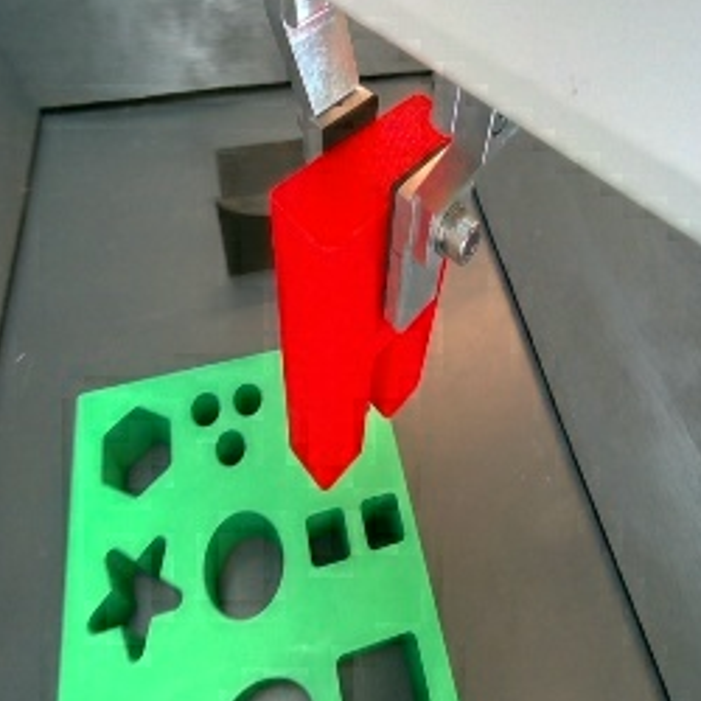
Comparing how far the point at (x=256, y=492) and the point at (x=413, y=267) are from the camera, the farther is the point at (x=256, y=492).
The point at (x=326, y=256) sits 11 cm from the camera.
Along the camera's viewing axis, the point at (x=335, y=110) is 13 cm out.
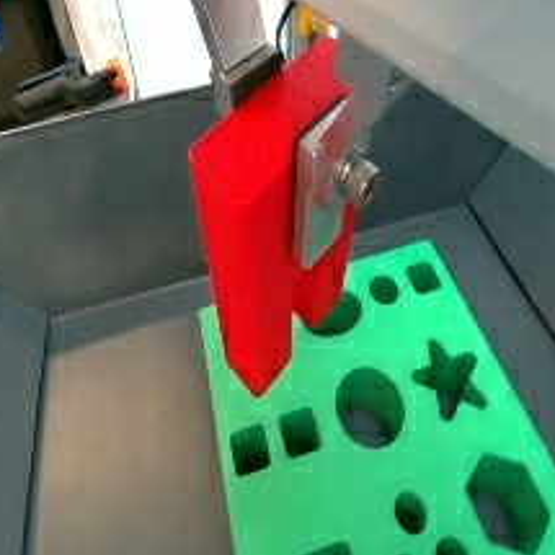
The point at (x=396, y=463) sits 29 cm from the camera.
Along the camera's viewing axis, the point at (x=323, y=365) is 33 cm out.
